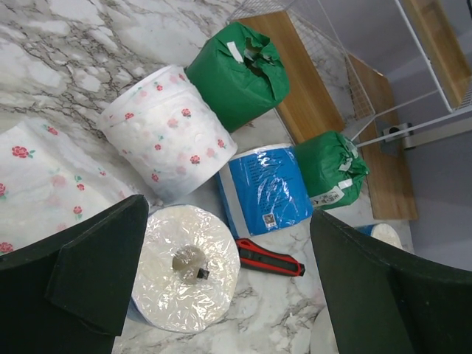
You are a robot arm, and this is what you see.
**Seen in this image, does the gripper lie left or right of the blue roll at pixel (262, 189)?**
Left

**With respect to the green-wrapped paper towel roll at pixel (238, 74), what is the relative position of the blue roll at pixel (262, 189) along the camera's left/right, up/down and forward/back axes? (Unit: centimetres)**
2.9cm to the right, then 13.3cm down, then 1.1cm forward

